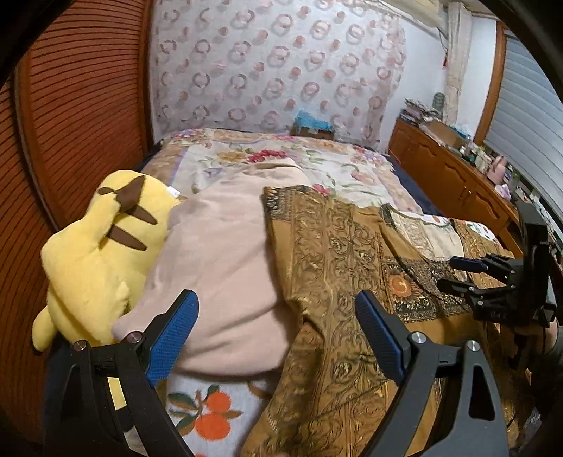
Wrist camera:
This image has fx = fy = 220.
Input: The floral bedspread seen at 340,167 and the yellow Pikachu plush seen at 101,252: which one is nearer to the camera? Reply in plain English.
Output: Of the floral bedspread seen at 340,167 and the yellow Pikachu plush seen at 101,252, the camera is closer to the yellow Pikachu plush.
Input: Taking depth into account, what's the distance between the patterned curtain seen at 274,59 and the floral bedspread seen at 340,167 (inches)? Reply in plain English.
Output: The actual distance between the patterned curtain seen at 274,59 and the floral bedspread seen at 340,167 is close to 47.8 in.
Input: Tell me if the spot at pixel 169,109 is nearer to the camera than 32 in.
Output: no
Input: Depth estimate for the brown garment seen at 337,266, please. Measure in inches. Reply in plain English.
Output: The scene depth at the brown garment seen at 337,266 is 7.9 in.
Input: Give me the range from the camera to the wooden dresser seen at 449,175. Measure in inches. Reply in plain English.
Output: Seen from the camera, the wooden dresser seen at 449,175 lies at a depth of 49.7 in.
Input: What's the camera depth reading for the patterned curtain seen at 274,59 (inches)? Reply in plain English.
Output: The patterned curtain seen at 274,59 is at a depth of 53.9 in.
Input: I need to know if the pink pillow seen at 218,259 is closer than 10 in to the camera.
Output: yes
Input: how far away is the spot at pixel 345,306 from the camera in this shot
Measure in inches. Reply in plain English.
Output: From the viewpoint of this photo, the spot at pixel 345,306 is 6.9 in away.
